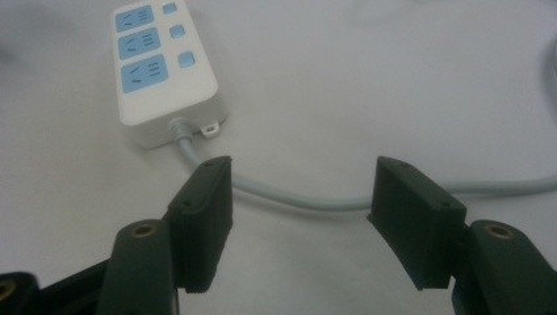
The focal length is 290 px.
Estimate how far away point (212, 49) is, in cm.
27.1
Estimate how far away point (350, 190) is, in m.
0.18
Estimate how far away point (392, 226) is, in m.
0.09
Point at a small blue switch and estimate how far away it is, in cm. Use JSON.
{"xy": [187, 59], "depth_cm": 21.8}
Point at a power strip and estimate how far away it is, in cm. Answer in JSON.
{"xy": [167, 87], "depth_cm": 20.4}
